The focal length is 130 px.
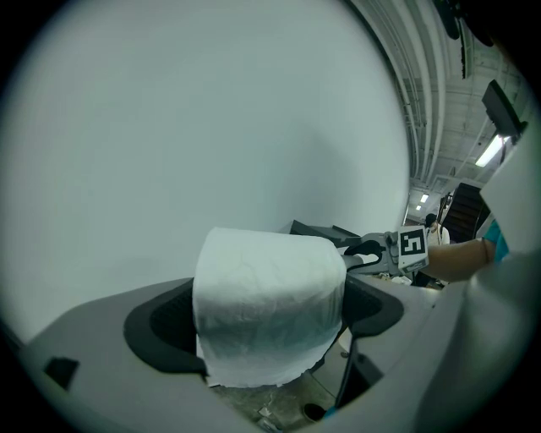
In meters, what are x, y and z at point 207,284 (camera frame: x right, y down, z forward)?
(-0.040, 0.043, 0.070)

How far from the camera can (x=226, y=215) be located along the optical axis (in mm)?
191

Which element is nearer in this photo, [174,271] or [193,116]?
[193,116]

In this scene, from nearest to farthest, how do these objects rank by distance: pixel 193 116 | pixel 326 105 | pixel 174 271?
pixel 193 116 → pixel 174 271 → pixel 326 105

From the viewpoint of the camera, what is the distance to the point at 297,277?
80mm

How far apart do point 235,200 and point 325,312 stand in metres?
0.178

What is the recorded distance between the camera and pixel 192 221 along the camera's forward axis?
6.52 inches

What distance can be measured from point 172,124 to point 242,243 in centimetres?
17.2

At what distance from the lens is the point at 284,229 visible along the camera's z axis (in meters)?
0.264

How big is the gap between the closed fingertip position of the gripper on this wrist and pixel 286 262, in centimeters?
3.3

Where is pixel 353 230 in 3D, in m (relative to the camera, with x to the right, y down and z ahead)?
(0.347, 0.062, 0.481)

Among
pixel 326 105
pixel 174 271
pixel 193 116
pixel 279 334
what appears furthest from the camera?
pixel 326 105

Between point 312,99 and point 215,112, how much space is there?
0.680 feet

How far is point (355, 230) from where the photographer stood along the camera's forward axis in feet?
1.617

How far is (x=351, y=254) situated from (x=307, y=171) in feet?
0.849

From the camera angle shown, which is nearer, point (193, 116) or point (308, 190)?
point (193, 116)

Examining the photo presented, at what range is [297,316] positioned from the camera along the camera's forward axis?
2.95 inches

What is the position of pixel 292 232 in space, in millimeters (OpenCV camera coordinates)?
(46, 36, 264)

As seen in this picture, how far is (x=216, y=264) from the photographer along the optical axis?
7.7 cm

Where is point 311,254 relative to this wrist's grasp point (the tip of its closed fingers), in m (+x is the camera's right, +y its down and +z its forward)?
(0.022, -0.024, -0.019)

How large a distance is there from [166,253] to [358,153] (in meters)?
0.560

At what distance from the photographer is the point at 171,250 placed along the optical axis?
15.7 cm

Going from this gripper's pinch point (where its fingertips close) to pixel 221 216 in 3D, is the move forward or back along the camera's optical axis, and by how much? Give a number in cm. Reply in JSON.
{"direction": "forward", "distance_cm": 7.7}

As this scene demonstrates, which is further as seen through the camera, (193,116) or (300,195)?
(300,195)

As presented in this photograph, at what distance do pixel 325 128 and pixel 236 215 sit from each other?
0.273 metres

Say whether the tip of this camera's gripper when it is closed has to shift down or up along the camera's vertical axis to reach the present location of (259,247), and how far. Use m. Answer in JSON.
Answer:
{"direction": "up", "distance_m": 0.031}

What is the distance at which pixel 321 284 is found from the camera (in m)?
0.080
